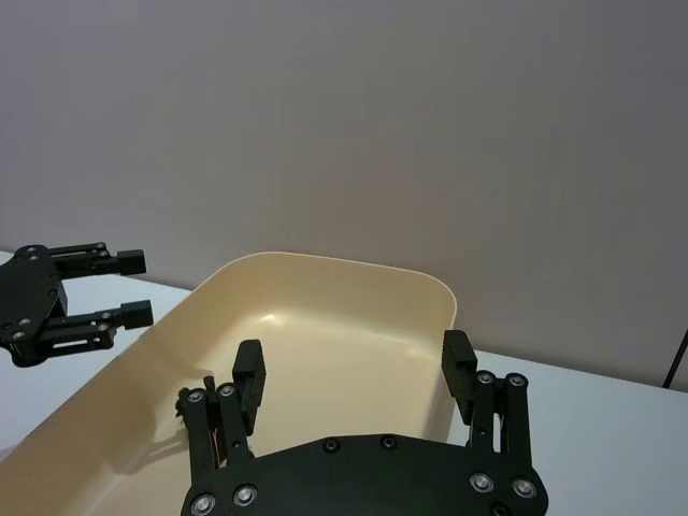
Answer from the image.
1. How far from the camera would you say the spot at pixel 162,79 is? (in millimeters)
404 millimetres, roughly.
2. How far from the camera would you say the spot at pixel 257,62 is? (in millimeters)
Somewhere near 359 millimetres.
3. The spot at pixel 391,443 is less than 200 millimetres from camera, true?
Yes.
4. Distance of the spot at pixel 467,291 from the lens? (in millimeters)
Approximately 405 millimetres.
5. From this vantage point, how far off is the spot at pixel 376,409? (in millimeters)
I'd say 378 millimetres.
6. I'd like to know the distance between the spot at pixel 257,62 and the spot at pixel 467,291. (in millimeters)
roughly 280 millimetres
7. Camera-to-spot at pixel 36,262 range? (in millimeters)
Around 302 millimetres.
